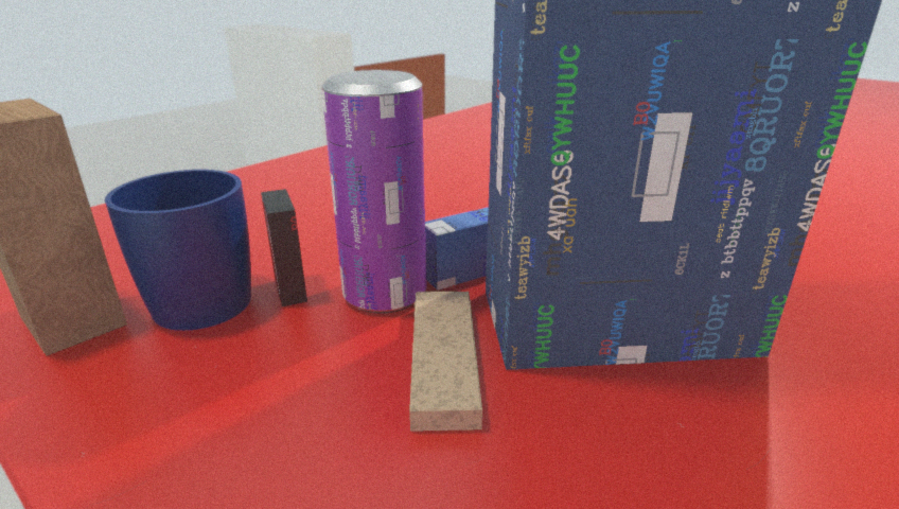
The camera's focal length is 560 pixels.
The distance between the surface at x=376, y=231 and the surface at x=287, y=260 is 6.3 cm.
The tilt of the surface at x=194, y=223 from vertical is 0°.
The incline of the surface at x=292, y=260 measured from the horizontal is 90°.
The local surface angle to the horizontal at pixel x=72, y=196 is 90°.
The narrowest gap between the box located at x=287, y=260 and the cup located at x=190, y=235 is 1.0 cm.
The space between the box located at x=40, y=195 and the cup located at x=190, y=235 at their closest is 0.7 cm.
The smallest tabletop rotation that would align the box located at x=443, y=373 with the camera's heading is 2°.
